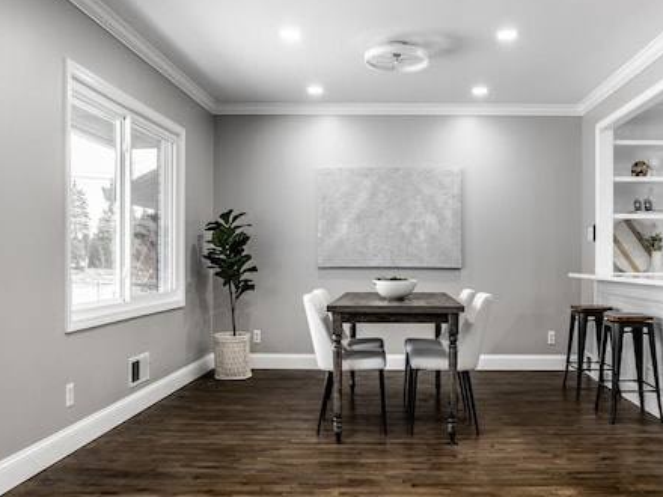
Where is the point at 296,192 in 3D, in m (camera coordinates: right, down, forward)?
(-0.34, -0.56, 5.89)

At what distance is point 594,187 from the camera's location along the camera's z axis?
5.23 metres

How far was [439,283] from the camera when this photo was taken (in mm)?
5714

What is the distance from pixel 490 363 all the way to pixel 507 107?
2511mm

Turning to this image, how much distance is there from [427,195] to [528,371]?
1971 millimetres

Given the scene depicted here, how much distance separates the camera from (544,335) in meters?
5.62

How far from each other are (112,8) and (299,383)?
321 cm

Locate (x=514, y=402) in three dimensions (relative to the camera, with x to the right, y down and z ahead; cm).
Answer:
(139, 117, 439)

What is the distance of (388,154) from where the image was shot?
19.0ft

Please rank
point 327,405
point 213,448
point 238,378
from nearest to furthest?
point 213,448 < point 327,405 < point 238,378

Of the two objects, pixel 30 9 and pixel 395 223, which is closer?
pixel 30 9

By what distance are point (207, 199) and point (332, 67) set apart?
193cm

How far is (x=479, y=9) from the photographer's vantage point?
11.4 ft

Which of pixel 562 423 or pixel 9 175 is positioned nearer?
pixel 9 175

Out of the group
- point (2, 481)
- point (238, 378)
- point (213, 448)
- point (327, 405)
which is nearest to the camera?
point (2, 481)

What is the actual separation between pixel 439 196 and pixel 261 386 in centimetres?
241

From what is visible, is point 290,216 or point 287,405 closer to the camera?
point 287,405

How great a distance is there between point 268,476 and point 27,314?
1441 mm

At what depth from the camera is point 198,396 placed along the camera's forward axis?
15.7 ft

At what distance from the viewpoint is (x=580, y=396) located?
14.9 feet

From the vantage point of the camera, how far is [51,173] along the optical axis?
3293 millimetres

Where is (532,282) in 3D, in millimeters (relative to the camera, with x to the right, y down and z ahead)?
(1969, 333, 5629)

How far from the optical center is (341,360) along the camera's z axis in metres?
3.65
